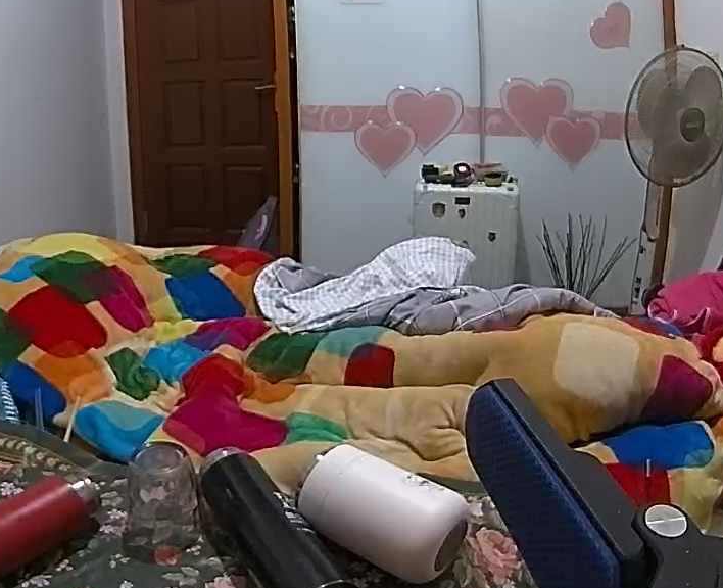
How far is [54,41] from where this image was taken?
236.1cm

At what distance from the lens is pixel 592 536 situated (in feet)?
0.284

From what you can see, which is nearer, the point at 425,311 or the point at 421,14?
the point at 425,311

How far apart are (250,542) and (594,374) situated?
55.6cm

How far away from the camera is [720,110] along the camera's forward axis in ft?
5.685

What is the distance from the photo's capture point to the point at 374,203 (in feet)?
7.988

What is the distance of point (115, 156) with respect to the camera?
119.98 inches

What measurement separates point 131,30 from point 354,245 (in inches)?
64.08

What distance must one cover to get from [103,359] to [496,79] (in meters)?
1.824

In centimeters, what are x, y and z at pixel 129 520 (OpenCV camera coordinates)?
(-20.2, 21.6, 53.4)

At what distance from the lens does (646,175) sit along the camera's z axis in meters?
1.869

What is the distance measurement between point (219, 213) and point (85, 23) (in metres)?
1.169

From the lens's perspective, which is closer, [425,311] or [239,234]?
[425,311]

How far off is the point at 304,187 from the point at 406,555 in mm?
2072

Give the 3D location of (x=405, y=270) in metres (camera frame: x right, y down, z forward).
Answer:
(0.088, -0.046, 1.253)

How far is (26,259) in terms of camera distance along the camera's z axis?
1136mm

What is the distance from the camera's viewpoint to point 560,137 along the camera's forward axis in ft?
7.527

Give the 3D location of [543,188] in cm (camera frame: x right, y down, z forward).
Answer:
(71.7, -38.0, 235.3)

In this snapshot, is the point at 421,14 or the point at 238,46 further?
the point at 238,46

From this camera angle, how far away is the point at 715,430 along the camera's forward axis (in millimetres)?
823

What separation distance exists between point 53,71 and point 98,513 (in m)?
2.424

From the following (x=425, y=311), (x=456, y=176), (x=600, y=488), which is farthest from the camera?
(x=456, y=176)

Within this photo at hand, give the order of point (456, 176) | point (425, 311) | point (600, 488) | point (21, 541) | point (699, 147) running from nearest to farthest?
point (600, 488), point (21, 541), point (425, 311), point (699, 147), point (456, 176)
